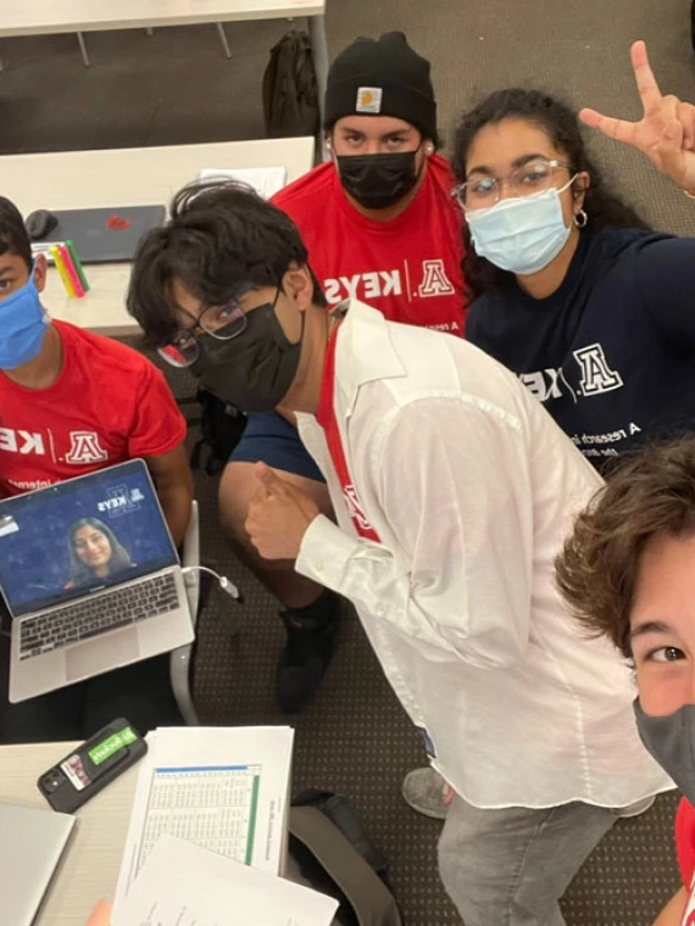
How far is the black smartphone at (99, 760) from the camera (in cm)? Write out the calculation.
Edges: (47, 803), (136, 730)
Actual size across the line of sight ≈ 18.4 cm
Size in pixels = sqrt((136 - 47)^2 + (803 - 730)^2) = 115 px
Focal length ≈ 890 px
Distance from the camera = focal length * actual size / size in pixels = 890 * 18.4 / 115 = 142.4 cm
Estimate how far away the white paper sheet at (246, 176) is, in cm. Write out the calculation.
Edges: (198, 180), (287, 178)
Actual size across the line of sight ≈ 25.4 cm
Size in pixels = sqrt((287 - 198)^2 + (180 - 178)^2) = 89 px
Distance from the camera = focal length * actual size / size in pixels = 890 * 25.4 / 89 = 254.0 cm
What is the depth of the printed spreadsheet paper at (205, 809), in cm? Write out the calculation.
Edges: (131, 812), (288, 812)
Actual size across the line of sight ≈ 23.9 cm
Size in pixels = 288 - 131 = 157 px
Distance from the camera = focal length * actual size / size in pixels = 890 * 23.9 / 157 = 135.5 cm
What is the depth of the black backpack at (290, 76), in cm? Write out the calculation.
Edges: (286, 31), (294, 137)
Actual size across the line of sight ≈ 37.9 cm
Size in pixels = sqrt((294 - 286)^2 + (137 - 31)^2) = 106 px
Distance from the camera = focal length * actual size / size in pixels = 890 * 37.9 / 106 = 318.2 cm
